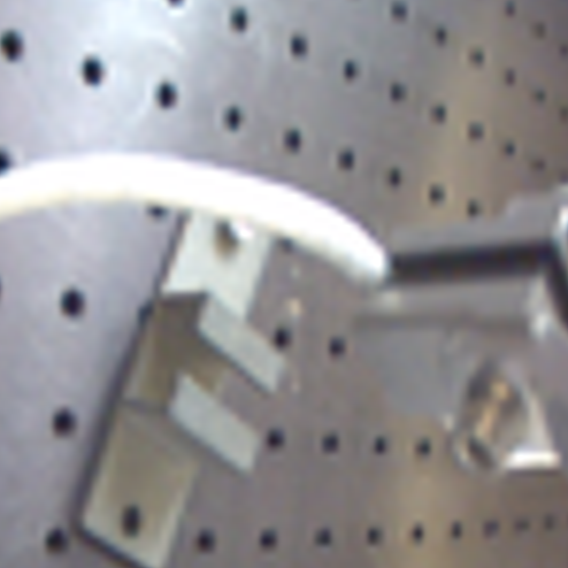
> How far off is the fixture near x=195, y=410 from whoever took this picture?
20.5 centimetres
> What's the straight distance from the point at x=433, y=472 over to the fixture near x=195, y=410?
13.9 centimetres
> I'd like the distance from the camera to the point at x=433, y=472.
31.3 centimetres
